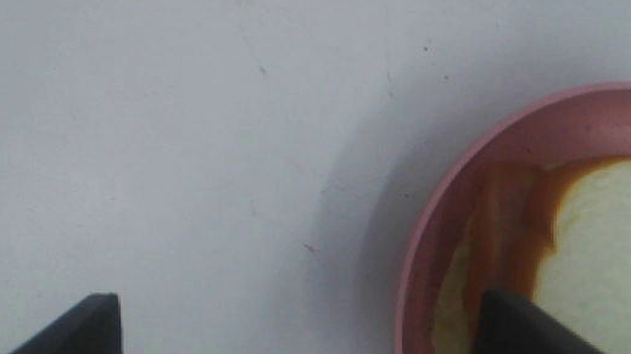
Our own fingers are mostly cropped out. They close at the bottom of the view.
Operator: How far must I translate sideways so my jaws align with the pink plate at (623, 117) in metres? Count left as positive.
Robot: -0.142
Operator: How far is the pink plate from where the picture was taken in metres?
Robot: 0.263
